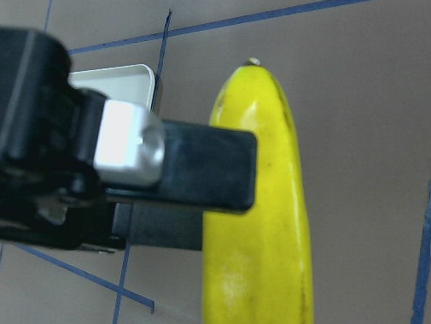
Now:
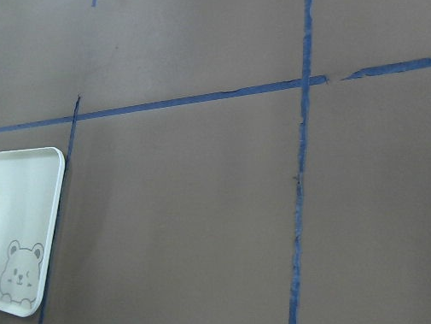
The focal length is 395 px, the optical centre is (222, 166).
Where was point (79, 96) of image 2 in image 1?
[170, 10]
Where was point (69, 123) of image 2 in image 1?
[159, 40]
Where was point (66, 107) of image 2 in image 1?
[156, 23]
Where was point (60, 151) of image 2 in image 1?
[149, 68]
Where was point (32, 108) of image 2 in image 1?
[118, 26]
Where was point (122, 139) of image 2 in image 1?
[220, 55]
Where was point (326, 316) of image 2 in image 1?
out of view
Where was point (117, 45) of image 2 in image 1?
out of view
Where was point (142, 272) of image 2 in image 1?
hidden
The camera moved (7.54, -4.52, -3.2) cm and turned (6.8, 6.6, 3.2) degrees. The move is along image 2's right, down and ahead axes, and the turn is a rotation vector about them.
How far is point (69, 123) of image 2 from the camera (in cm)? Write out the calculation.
Match in image 1: (159, 40)
Lens distortion: small
With the camera's turn undone = (159, 40) rotated by (-6.8, -6.6, -3.2) degrees = (108, 92)
Disparity in x = 108 - 69 = 39 px
Pixels from centre = 108 - 222 = -114 px
Depth = (focal length * move right - pixels from centre * move ahead) / disparity = (395 * 7.54 - (-114) * (-3.2)) / 39 = (2978.3 - 364.8) / 39 = 2613.5 / 39 = 67.0 cm
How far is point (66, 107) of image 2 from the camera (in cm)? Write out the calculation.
Match in image 1: (156, 23)
Lens distortion: small
With the camera's turn undone = (156, 23) rotated by (-6.8, -6.6, -3.2) degrees = (105, 76)
Disparity in x = 105 - 66 = 39 px
Pixels from centre = 105 - 222 = -117 px
Depth = (focal length * move right - pixels from centre * move ahead) / disparity = (395 * 7.54 - (-117) * (-3.2)) / 39 = (2978.3 - 374.4) / 39 = 2603.9 / 39 = 66.8 cm
